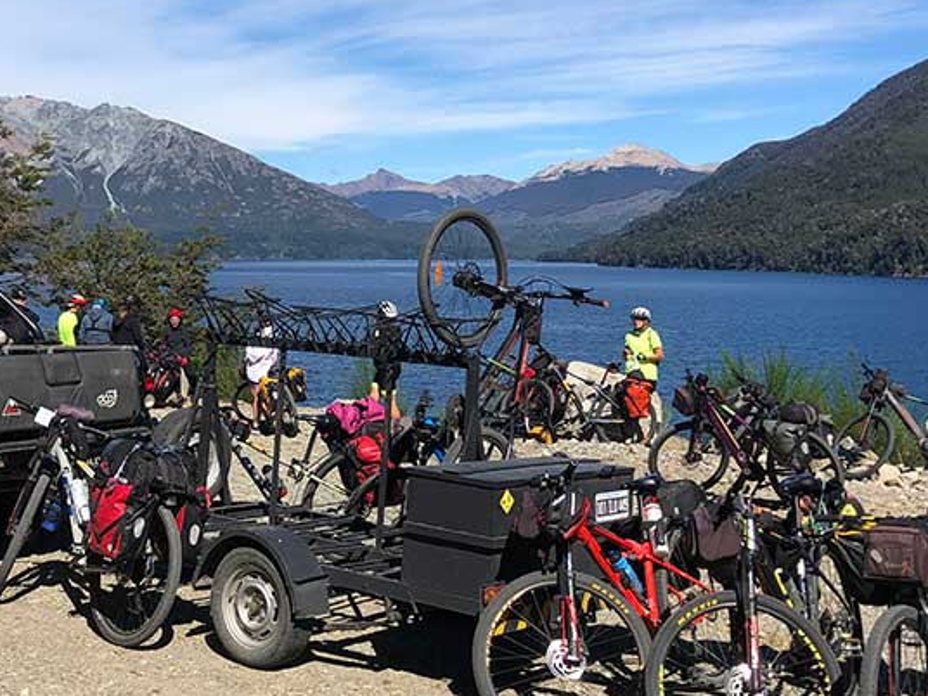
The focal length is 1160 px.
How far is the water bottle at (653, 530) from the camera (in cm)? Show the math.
Opposite edges: (649, 496), (660, 556)
True size: about 29.1 cm
Size in the image = sqrt((660 - 649)^2 + (556 - 496)^2) = 61 px
Distance from the camera = focal length * true size / size in the image = 1160 * 29.1 / 61 = 553.4 cm
